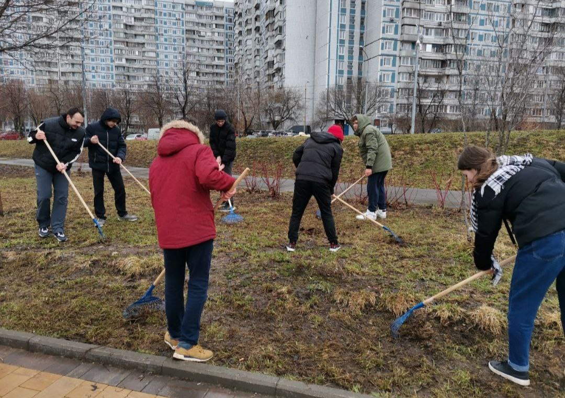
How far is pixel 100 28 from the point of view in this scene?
14859 mm

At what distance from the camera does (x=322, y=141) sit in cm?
502

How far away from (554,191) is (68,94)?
42597 millimetres

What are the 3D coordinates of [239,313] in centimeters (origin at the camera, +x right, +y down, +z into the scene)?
(-38, 103, 338)

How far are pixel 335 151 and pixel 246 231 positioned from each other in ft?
6.49

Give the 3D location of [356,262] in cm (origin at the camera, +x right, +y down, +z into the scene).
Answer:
(91, 77, 462)

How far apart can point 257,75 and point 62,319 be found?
69.9m

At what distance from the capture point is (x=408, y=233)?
19.3 ft

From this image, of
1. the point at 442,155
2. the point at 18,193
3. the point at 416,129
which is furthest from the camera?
the point at 416,129

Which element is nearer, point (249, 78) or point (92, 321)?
point (92, 321)

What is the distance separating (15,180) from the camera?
11695 mm

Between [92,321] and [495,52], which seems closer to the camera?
[92,321]

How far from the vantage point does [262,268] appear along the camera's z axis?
439 centimetres

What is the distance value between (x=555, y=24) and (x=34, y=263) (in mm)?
8112

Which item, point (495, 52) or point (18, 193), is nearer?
point (495, 52)

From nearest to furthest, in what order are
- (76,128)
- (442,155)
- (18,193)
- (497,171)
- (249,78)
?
(497,171) → (76,128) → (18,193) → (442,155) → (249,78)

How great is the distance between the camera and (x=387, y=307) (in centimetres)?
345

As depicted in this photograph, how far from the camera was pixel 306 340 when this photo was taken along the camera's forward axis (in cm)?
298

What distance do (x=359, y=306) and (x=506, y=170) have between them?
174cm

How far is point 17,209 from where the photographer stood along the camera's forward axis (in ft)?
24.3

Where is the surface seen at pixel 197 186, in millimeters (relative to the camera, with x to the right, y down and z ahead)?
(-576, -87, 2549)

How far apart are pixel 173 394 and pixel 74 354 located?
0.94 metres

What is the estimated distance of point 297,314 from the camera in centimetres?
338
